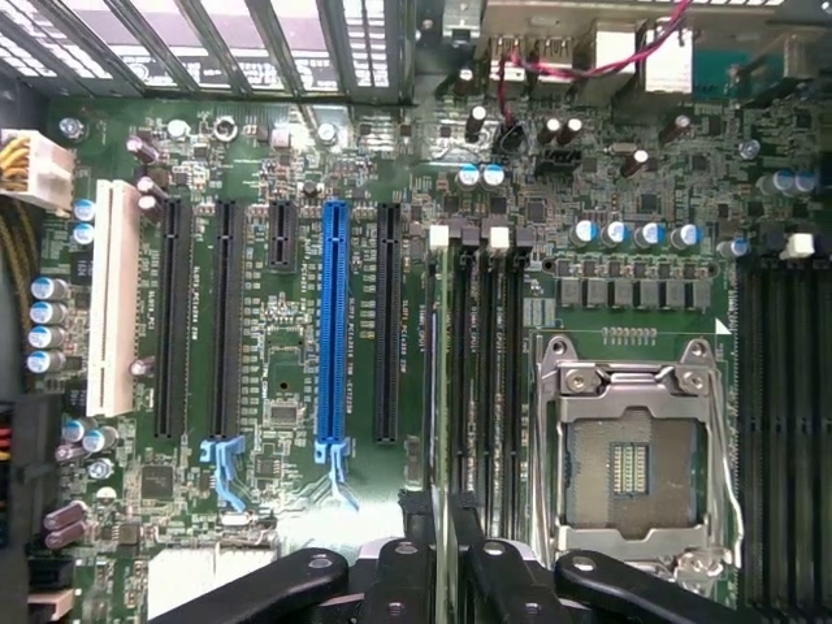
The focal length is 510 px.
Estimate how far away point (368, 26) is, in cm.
15.5
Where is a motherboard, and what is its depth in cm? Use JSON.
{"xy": [284, 391], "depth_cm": 19.9}
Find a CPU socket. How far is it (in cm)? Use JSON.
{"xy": [633, 460], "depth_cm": 19.9}
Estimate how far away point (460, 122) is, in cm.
20.6
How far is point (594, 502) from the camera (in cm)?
19.7
